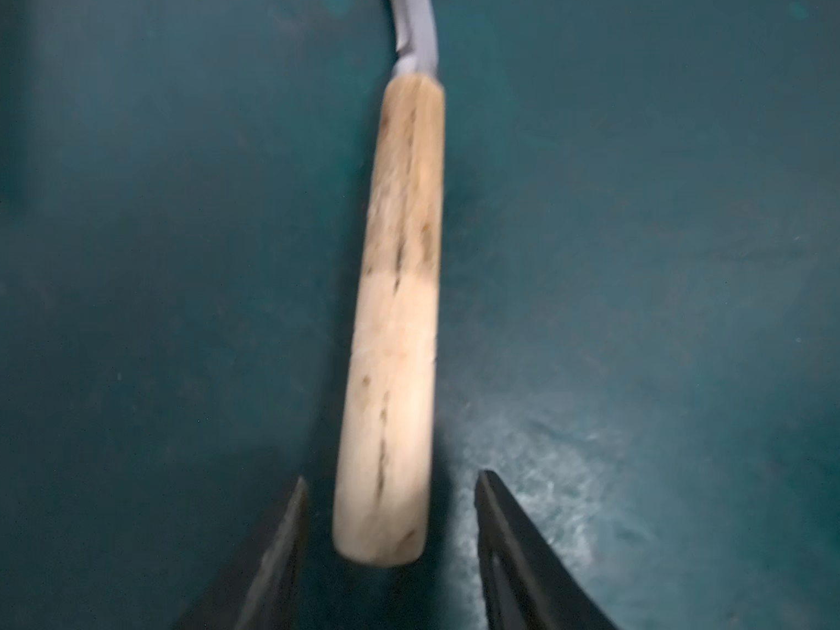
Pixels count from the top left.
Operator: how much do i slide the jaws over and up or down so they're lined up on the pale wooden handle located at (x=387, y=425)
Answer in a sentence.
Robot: Getting the TCP in line with the pale wooden handle located at (x=387, y=425) takes 1 millimetre to the left and 23 millimetres up.
